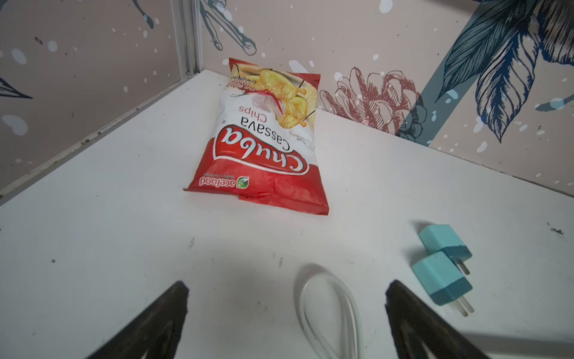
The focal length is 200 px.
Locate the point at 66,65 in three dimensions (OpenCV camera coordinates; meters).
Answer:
(-0.308, -0.143, 0.282)

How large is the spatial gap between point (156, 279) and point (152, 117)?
0.253m

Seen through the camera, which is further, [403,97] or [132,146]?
[403,97]

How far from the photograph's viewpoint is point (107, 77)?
34.1 centimetres

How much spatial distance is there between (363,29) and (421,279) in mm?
430

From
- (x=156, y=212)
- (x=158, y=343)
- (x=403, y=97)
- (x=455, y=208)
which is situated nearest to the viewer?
(x=158, y=343)

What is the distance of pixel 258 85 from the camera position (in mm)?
324

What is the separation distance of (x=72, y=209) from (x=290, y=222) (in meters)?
0.237

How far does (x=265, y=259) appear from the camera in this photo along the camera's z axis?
0.731 feet

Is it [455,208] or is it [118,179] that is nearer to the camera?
[118,179]

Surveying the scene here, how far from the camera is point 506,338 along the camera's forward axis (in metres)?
0.224

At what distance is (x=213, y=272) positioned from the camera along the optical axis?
0.204m

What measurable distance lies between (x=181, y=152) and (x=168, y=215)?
102 millimetres

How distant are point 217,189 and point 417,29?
46.8 cm

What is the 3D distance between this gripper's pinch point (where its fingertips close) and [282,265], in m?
0.136

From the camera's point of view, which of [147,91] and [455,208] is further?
[147,91]

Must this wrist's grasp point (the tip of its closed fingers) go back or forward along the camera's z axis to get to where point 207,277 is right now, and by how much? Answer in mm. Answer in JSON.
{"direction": "forward", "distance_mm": 105}

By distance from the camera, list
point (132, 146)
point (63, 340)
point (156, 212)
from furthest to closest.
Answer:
1. point (132, 146)
2. point (156, 212)
3. point (63, 340)

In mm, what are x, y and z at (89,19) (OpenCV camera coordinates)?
(-285, -210, 292)

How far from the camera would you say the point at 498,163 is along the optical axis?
1.672 feet

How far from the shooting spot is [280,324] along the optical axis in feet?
0.616

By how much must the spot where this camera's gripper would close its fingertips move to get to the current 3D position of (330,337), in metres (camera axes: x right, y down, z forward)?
(0.043, 0.091, 0.095)

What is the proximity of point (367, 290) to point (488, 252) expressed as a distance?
0.742 ft

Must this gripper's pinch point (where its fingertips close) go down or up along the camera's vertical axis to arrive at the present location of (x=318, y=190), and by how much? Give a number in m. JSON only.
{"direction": "up", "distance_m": 0.031}

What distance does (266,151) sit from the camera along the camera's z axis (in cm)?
28.4

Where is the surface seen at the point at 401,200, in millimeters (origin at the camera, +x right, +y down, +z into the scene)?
(192, 39, 337)

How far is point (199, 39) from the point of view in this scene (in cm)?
48.6
